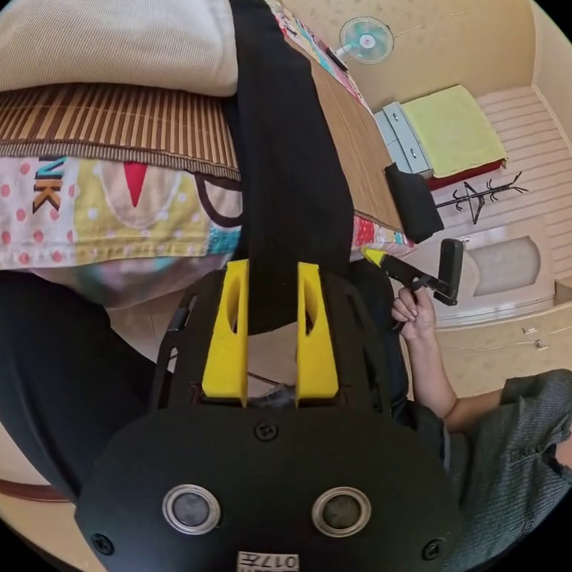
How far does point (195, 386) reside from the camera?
0.205ft

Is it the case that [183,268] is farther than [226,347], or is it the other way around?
[183,268]

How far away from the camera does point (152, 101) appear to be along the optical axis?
0.441 ft

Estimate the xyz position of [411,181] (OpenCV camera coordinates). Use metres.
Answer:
(0.675, -0.533, 0.902)

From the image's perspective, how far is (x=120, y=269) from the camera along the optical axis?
0.166 meters

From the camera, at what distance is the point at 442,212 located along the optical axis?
80.53 inches

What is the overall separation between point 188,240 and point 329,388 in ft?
0.620

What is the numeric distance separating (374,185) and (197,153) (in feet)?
2.258

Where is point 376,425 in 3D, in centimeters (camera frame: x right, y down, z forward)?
(2.6, 4.1, 5.0)

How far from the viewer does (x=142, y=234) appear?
158 millimetres

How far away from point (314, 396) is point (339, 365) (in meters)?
0.015

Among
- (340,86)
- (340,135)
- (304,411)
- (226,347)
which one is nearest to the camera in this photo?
(304,411)

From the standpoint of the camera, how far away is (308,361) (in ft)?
0.240

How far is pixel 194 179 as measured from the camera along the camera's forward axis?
17.4 cm

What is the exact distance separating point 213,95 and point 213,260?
0.212 meters

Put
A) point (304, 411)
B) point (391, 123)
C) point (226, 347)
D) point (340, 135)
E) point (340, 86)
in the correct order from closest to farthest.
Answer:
point (304, 411) < point (226, 347) < point (340, 135) < point (340, 86) < point (391, 123)

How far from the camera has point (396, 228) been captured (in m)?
0.791

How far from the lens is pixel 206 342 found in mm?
76

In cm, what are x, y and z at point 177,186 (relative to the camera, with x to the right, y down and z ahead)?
(-10.1, -9.1, 16.4)

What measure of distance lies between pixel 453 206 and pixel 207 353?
2.958 m

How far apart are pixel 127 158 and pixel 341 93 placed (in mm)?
1122

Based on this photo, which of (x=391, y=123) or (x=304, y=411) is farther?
(x=391, y=123)

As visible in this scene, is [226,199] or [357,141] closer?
[226,199]
